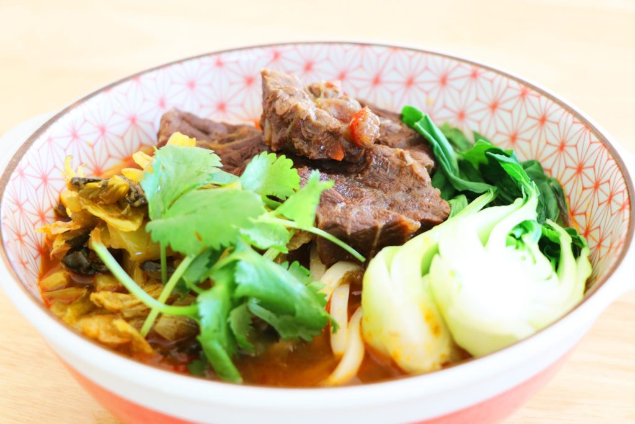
Q: From this vantage point, how far off is the bok choy? Measure in cm.
A: 23.0 centimeters.
Q: How much distance separates the camera from the braised beef chunk at (376, 203)? Measure in cm.
A: It's about 26.9 centimeters away.
Q: how far away is the cilantro sprig from the camera in this shot
Measure in cm.
A: Around 22.5 centimeters.
Q: Please determine how far apart the braised beef chunk at (376, 203) and the bok choy at (476, 259) are. Measure in cm.
A: Around 4.9 centimeters.
Q: What's the distance from my viewpoint to the point at (108, 197)? Measure in cm.
A: Approximately 24.9 centimeters.
